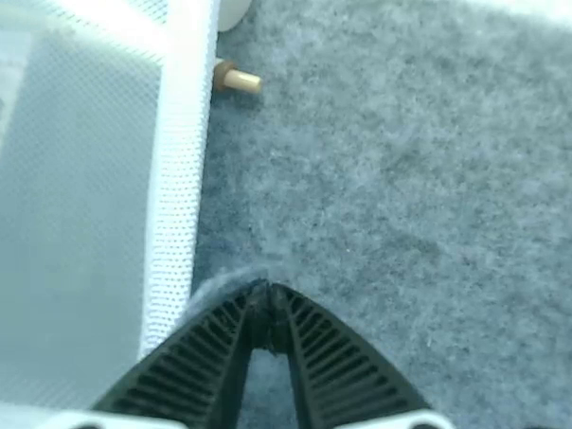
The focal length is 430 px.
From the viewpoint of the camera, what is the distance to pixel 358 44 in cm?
15.1

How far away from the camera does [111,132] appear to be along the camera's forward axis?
14.9 centimetres

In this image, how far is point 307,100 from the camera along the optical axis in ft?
0.488

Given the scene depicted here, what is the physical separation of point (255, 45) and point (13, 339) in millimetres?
127

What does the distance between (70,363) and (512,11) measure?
0.191m

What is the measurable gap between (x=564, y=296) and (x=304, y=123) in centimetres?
10.1

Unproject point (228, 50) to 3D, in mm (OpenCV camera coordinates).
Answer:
(-20, -59, 154)

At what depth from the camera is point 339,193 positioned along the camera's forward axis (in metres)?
0.143

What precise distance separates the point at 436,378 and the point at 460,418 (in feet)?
0.044

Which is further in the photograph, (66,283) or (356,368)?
(66,283)

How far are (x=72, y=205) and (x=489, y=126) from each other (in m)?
0.143

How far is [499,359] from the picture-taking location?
132mm

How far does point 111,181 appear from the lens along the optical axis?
0.483 ft

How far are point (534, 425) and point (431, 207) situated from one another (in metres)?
0.073

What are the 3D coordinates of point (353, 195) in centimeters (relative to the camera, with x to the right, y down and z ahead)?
(2.3, -0.6, 14.2)

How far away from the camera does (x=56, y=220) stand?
0.146 meters

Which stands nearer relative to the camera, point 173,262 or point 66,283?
point 173,262

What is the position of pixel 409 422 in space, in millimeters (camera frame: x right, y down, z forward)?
(22, 37, 75)

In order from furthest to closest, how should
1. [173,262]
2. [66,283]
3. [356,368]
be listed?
[66,283] > [173,262] > [356,368]

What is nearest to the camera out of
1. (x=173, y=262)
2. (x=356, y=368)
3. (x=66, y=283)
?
(x=356, y=368)

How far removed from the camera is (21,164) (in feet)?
0.488

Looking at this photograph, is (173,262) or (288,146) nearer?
(173,262)

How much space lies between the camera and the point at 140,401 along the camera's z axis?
0.273ft
